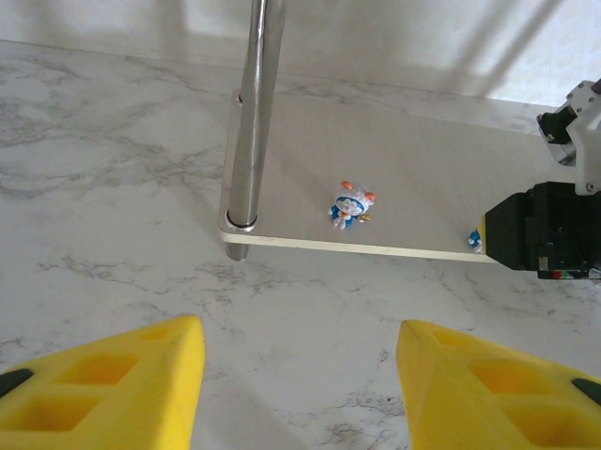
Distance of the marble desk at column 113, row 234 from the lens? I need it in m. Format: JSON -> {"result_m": 0.368}
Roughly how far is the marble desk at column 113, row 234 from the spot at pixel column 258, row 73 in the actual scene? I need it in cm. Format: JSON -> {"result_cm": 25.0}
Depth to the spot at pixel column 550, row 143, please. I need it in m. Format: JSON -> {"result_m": 0.273}
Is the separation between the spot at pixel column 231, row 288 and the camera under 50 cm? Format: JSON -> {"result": true}
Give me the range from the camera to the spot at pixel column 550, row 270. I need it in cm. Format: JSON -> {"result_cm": 24.7}
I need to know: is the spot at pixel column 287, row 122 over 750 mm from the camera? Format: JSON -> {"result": false}
